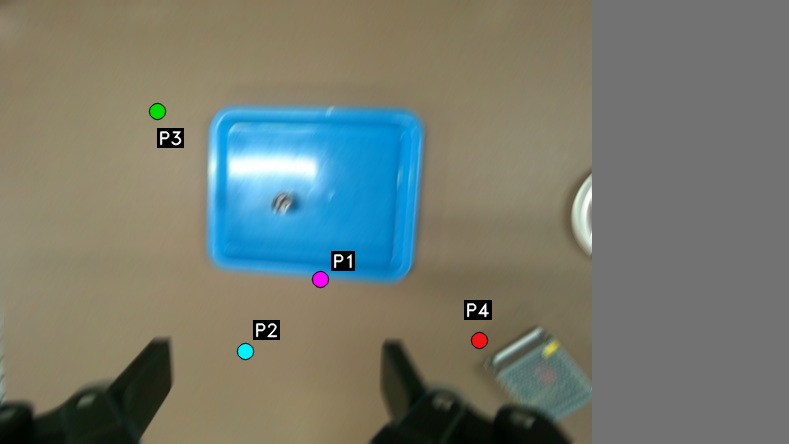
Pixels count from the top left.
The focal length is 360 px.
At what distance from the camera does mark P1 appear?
61.1 centimetres.
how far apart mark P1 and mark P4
28.0 centimetres.
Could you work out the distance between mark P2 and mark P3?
45.0 centimetres.
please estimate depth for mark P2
64.2 centimetres.
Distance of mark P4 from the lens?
58.6 centimetres.
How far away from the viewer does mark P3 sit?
61.8 centimetres.
